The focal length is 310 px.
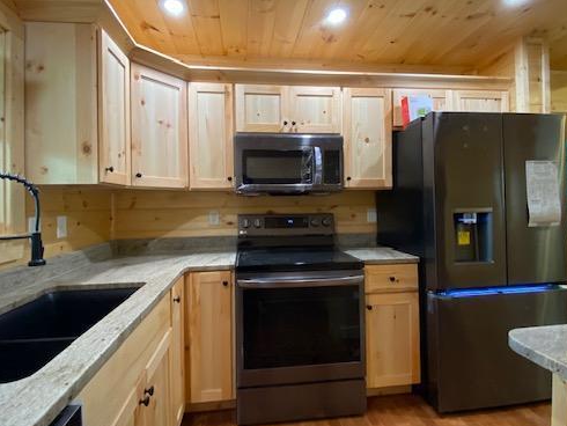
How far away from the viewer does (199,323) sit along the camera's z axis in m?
1.89

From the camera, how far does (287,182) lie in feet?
7.05

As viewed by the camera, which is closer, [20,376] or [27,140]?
[20,376]

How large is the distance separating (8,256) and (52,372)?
0.96m

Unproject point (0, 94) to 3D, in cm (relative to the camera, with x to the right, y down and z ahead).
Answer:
(-128, -54, 134)

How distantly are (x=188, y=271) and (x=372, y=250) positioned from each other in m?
1.35

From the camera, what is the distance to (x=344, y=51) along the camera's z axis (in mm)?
2456

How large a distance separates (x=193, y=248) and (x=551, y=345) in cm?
213

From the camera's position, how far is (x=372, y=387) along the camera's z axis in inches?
80.3

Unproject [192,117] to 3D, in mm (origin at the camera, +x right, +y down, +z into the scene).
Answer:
(-646, -678, 2137)

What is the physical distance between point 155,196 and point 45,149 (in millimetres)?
965

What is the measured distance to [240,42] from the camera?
7.49 feet

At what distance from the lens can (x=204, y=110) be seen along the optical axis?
7.08ft

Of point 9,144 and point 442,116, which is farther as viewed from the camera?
point 442,116

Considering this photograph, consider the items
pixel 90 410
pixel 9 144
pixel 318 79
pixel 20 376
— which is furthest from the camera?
pixel 318 79

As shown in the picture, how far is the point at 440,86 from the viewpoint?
240cm

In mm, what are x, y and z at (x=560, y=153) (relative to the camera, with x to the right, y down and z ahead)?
(1748, -382, 1993)

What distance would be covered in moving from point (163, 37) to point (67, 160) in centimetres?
125

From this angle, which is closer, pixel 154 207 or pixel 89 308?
pixel 89 308

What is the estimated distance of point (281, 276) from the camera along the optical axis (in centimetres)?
185

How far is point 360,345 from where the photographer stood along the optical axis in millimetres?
1942

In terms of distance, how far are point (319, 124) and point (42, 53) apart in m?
1.66

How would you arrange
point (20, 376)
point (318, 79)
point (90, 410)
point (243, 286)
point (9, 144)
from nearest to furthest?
point (90, 410) → point (20, 376) → point (9, 144) → point (243, 286) → point (318, 79)
